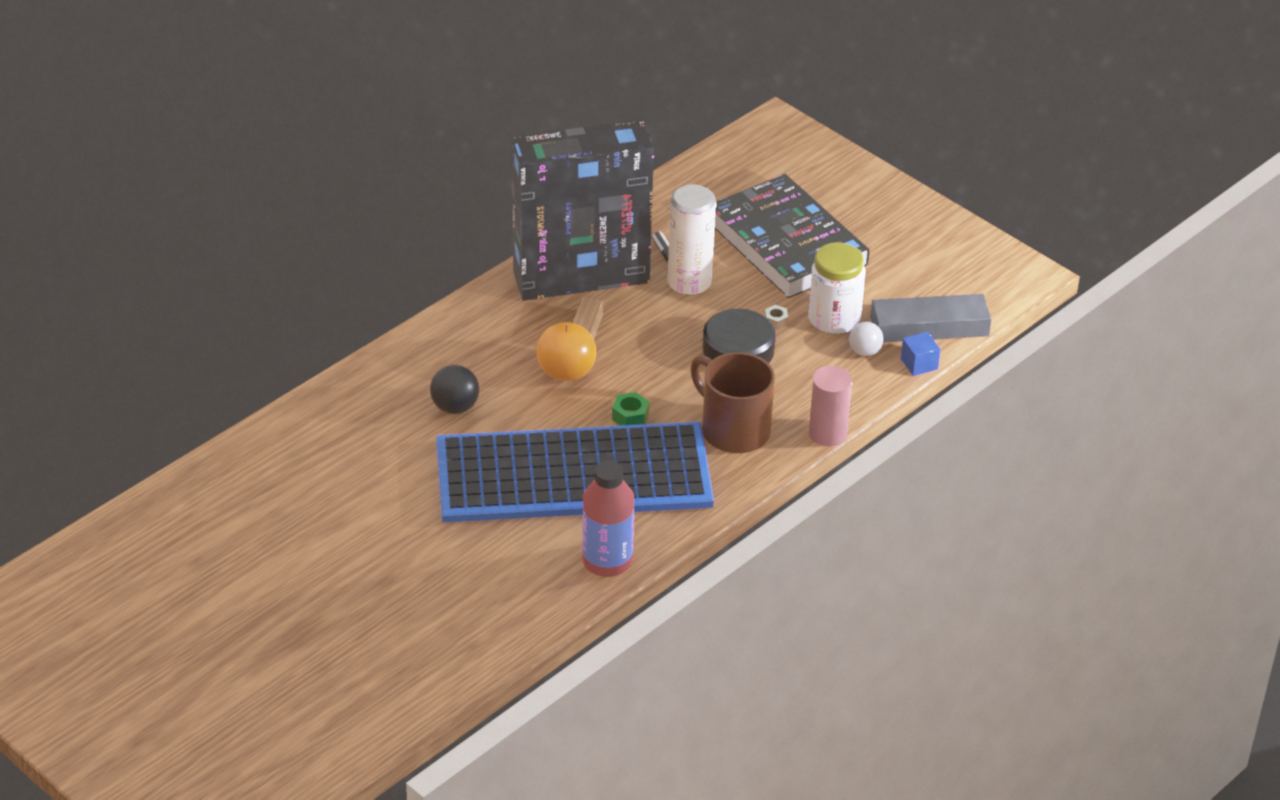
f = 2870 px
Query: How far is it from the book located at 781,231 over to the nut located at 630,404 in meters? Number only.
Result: 0.4
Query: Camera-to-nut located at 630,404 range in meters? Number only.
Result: 3.3
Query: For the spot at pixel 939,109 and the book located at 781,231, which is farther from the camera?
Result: spot at pixel 939,109
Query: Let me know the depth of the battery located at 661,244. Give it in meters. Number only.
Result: 3.5
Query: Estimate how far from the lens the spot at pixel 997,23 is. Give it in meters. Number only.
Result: 5.0
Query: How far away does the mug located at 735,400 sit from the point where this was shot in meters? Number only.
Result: 3.2
